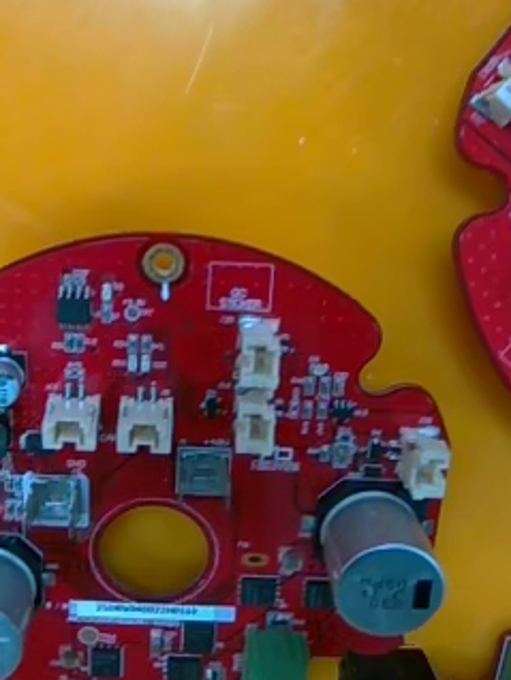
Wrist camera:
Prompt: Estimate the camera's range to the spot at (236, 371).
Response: 0.126 m.

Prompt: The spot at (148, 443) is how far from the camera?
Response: 0.124 m.

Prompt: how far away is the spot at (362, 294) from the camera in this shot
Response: 0.141 m.

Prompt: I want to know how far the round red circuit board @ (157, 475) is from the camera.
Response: 0.134 m.

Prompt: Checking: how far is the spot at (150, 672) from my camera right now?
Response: 0.149 m.

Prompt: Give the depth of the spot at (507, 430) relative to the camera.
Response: 0.149 m.

